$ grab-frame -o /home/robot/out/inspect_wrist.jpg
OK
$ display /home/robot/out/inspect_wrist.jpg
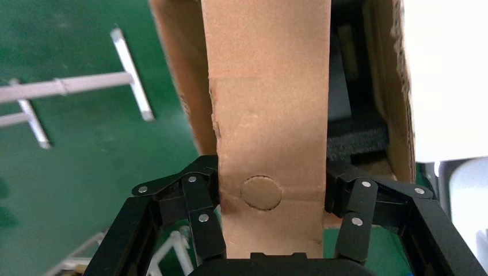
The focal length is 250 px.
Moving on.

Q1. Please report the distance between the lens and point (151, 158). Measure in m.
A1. About 1.64 metres.

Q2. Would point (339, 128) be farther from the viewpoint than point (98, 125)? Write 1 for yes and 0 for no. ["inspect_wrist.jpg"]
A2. 0

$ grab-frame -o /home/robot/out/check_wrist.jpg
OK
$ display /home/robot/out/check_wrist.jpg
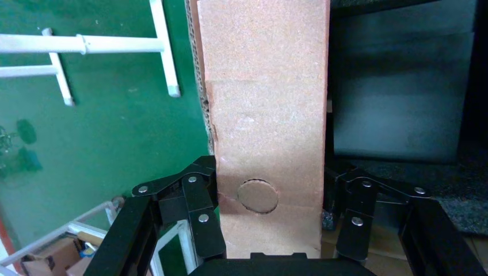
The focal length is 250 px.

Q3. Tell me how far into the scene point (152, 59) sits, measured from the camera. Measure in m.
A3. About 1.37 metres.

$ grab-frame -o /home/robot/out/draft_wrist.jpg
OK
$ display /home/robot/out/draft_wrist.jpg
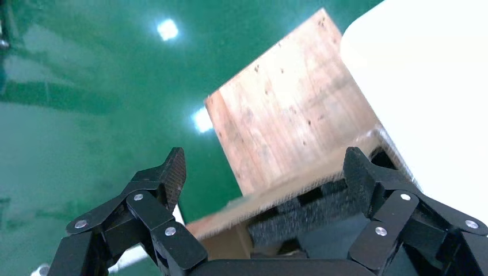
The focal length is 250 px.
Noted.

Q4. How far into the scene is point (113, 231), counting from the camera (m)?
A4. About 0.10 metres.

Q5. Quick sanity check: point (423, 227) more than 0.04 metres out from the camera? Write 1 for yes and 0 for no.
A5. 1

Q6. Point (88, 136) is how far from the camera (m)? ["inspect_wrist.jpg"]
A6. About 1.72 metres.

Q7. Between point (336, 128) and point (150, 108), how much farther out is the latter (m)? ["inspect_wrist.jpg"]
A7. About 1.05 metres.

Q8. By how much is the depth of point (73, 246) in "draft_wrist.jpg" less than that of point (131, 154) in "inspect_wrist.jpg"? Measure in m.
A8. 1.59 metres.

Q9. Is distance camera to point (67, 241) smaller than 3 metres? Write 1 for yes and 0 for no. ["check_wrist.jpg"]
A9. 1

